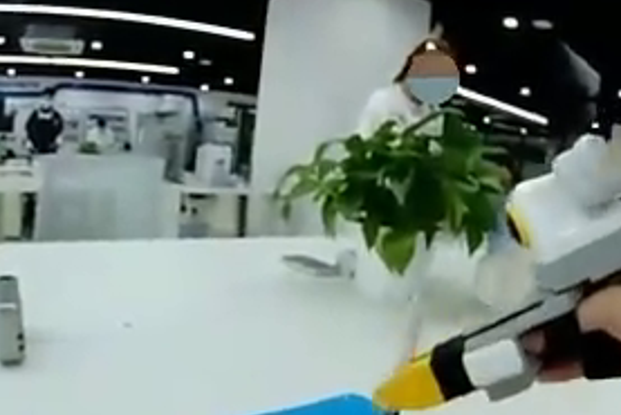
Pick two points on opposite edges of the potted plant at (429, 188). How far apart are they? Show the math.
Actual size ≈ 33.4 cm
Edge pixels: (324, 220), (502, 166)
Size in the image = √((502 - 324)² + (220 - 166)²) = 186 px
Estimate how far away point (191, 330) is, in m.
0.596
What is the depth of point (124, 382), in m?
0.434
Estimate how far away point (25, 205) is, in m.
2.875
